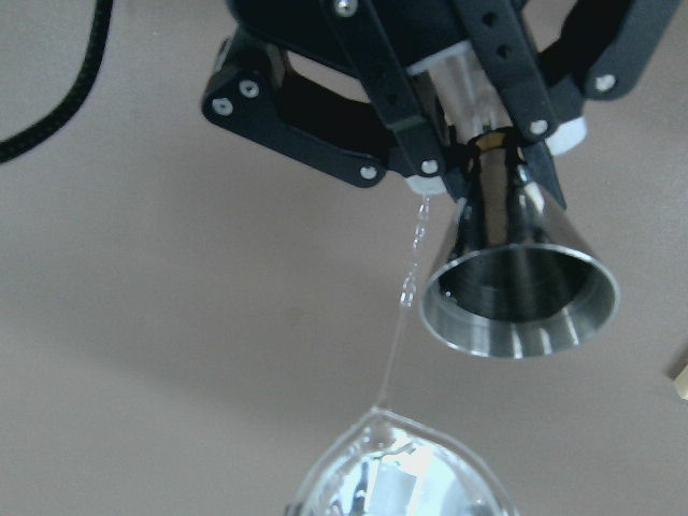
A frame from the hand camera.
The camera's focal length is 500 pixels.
Operator: What's the distance from my viewpoint to point 421,182? [meters] Tell me briefly.
Robot: 0.159 meters or so.
Operator: What's the distance from my viewpoint to point 458,433? [meters] Tell me briefly.
Robot: 0.454 meters or so.
Operator: What's the distance from my viewpoint to point 472,80? [meters] Tell me briefly.
Robot: 0.142 meters or so.
Operator: What's the distance from my viewpoint to point 562,398? [meters] Tell me briefly.
Robot: 0.405 meters or so.
Operator: What's the distance from my viewpoint to point 555,225? [meters] Tell me briefly.
Robot: 0.119 meters or so.
Operator: What's the distance from my viewpoint to point 533,211? [meters] Tell me briefly.
Robot: 0.122 meters or so.
Operator: What's the distance from my viewpoint to point 392,260? [meters] Tell me briefly.
Robot: Depth: 0.366 meters.
